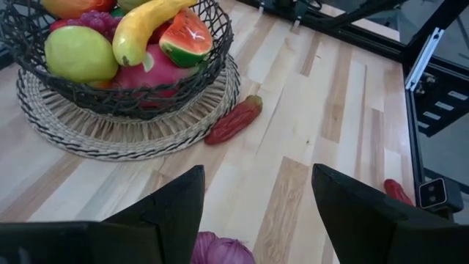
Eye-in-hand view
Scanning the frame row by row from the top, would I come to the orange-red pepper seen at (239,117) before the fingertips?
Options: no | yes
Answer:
yes
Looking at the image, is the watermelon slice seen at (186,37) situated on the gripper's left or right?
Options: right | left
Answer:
left
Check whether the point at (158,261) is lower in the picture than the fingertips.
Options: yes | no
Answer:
yes
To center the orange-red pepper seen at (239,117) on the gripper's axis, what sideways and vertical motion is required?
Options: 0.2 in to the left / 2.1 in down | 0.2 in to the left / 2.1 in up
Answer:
0.2 in to the left / 2.1 in down
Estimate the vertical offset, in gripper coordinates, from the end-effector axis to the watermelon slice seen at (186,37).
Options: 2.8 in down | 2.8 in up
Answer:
2.8 in up
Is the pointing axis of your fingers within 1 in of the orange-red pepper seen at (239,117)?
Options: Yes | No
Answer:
No
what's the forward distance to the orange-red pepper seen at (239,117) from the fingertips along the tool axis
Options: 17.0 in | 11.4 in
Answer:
11.4 in
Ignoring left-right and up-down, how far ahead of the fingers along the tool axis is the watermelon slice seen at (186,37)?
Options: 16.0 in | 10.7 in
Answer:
10.7 in
